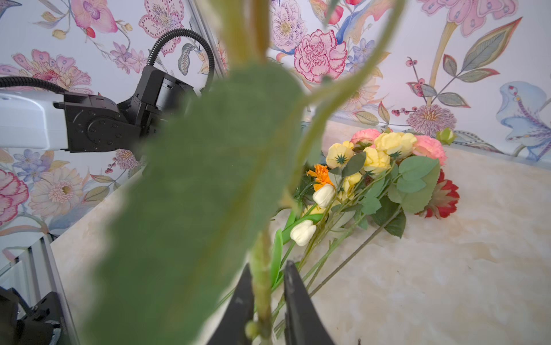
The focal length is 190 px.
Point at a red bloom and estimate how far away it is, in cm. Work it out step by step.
Location: (440, 207)
Edges: (432, 193), (455, 205)
Span in the image = sqrt((455 - 432)^2 + (205 - 193)^2) = 26 px
Actual span ≈ 4.2 cm
Distance = focal length * actual span / span in the image = 190 * 4.2 / 26 = 30.7 cm
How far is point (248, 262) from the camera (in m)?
0.10
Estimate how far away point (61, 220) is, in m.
0.58
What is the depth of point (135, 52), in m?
0.59
